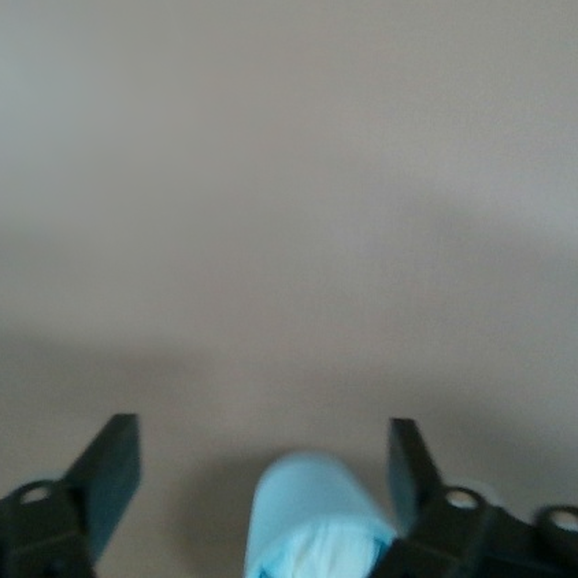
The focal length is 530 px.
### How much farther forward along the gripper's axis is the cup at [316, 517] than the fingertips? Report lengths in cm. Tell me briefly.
Close to 5.5 cm.

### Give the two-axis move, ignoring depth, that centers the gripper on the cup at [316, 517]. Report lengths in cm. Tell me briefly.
Shift it 1.8 cm to the right and 5.3 cm down.

